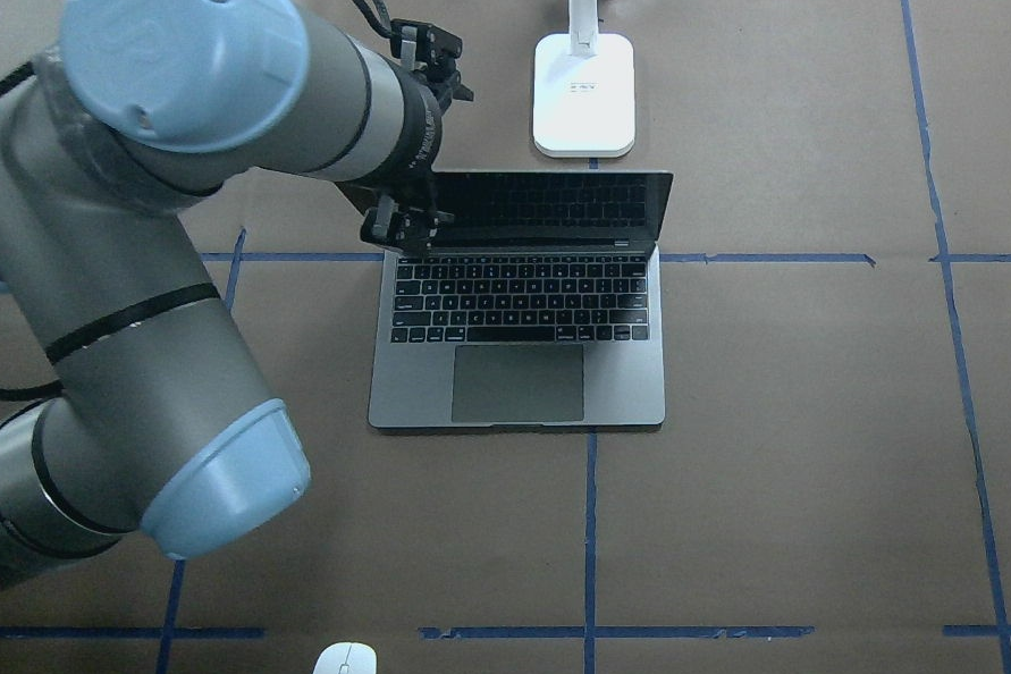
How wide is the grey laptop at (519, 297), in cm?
31.0
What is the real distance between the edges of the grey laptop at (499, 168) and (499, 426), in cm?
29.7
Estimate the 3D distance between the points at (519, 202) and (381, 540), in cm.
39.1
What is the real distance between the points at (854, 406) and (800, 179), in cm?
28.1
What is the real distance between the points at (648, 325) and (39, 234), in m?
0.60
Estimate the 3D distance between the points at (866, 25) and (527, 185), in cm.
50.1
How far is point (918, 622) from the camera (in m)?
0.76
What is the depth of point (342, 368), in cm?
85.2
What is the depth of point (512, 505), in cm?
79.9
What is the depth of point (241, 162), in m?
0.34
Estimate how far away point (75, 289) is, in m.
0.33
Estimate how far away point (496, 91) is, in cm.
97.4
